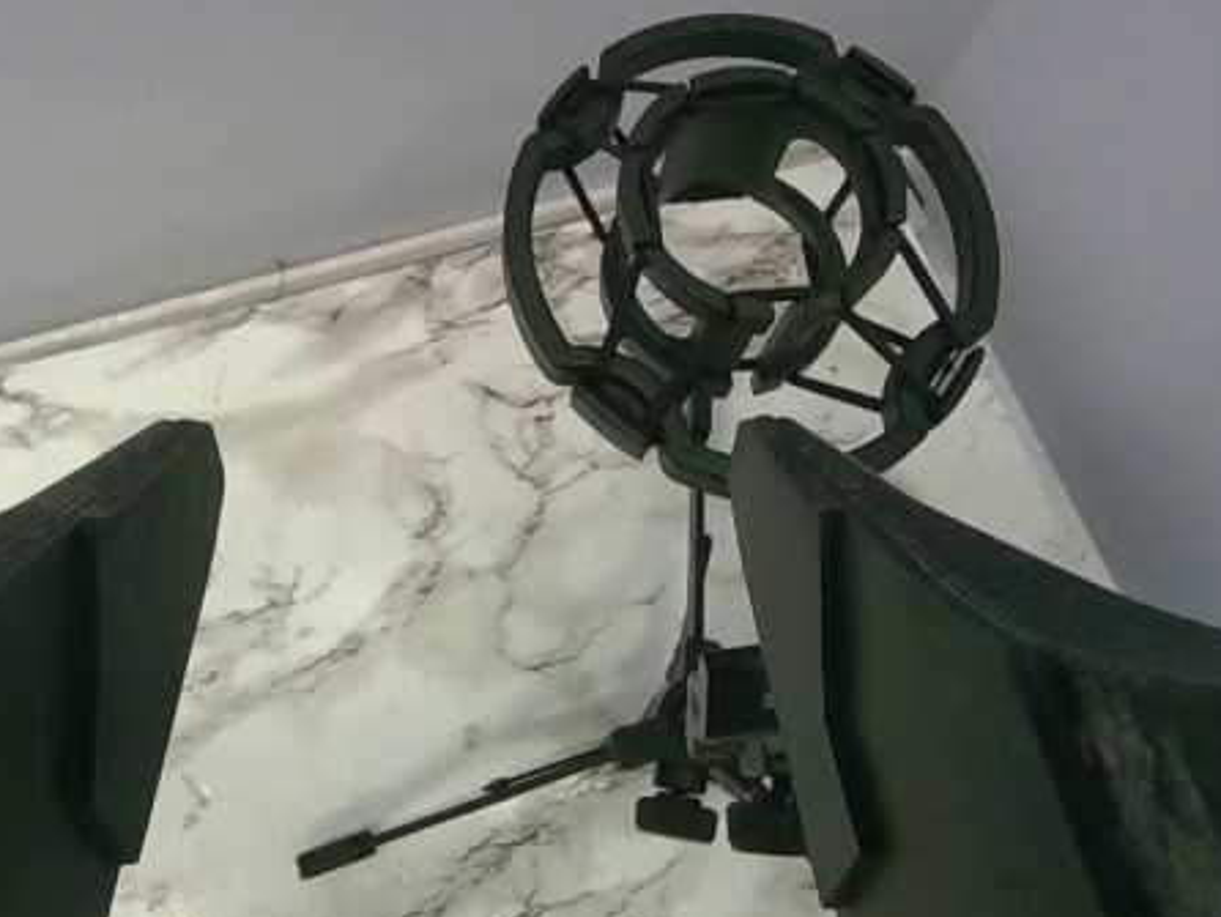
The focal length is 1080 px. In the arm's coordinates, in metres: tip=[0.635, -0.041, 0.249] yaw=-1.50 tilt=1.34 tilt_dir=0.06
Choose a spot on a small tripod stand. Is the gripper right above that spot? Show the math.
Small tripod stand: pixel (710, 729)
Going straight down, the gripper lands at: (465, 680)
Offset right in the image ≈ 0.039 m
Offset up in the image ≈ -0.033 m
Image right, in the arm's axes = (cos(yaw), sin(yaw)) = (cos(-1.50), sin(-1.50)) = (0.071, -0.997)
Image up, in the arm's axes = (-sin(yaw), cos(yaw)) = (0.997, 0.071)
Move = offset right × image right + offset up × image up = 0.039 × (0.071, -0.997) + (-0.033) × (0.997, 0.071) = (-0.030, -0.041) m
Target = tip + move = (0.635, -0.041) + (-0.030, -0.041) = (0.605, -0.082) m
Length of the move = √((-0.030)² + (-0.041)²) = 0.051 m
Lined up (within 0.02 m)? 0.051 ≥ 0.02, so no
